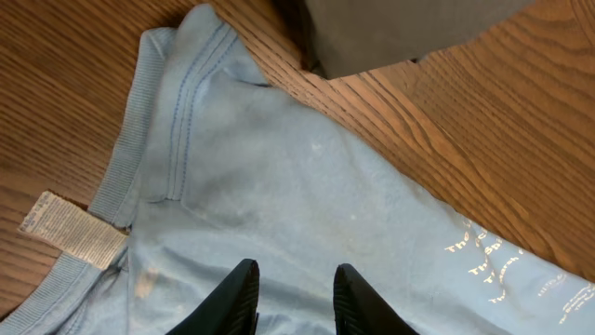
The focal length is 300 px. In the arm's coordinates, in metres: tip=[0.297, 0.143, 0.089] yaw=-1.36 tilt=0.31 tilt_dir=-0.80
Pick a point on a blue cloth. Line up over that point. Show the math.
Blue cloth: pixel (243, 180)
Going straight down, the gripper lands at: (256, 179)
Error right in the picture: about -0.008 m
Error up in the picture: about 0.000 m
Picture right, in the arm's axes = (cos(yaw), sin(yaw)) = (cos(-1.36), sin(-1.36)) = (0.209, -0.978)
Picture up, in the arm's axes = (-sin(yaw), cos(yaw)) = (0.978, 0.209)
Move = error right * picture right + error up * picture up = -0.008 * (0.209, -0.978) + 0.000 * (0.978, 0.209) = (-0.002, 0.008) m
New position = tip + move = (0.297, 0.143) + (-0.002, 0.008) = (0.295, 0.151) m
Distance to move = sqrt((-0.002)^2 + 0.008^2) = 0.008 m
Lined up already (within 0.02 m)? 0.008 < 0.02, so yes
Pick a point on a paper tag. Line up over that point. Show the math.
Paper tag: pixel (57, 221)
Going straight down, the gripper lands at: (256, 179)
Error right in the picture: about -0.110 m
Error up in the picture: about -0.017 m
Picture right, in the arm's axes = (cos(yaw), sin(yaw)) = (cos(-1.36), sin(-1.36)) = (0.209, -0.978)
Picture up, in the arm's axes = (-sin(yaw), cos(yaw)) = (0.978, 0.209)
Move = error right * picture right + error up * picture up = -0.110 * (0.209, -0.978) + (-0.017) * (0.978, 0.209) = (-0.040, 0.104) m
New position = tip + move = (0.297, 0.143) + (-0.040, 0.104) = (0.257, 0.247) m
Distance to move = sqrt((-0.040)^2 + 0.104^2) = 0.111 m
Lined up already (within 0.02 m)? 0.111 >= 0.02, so no
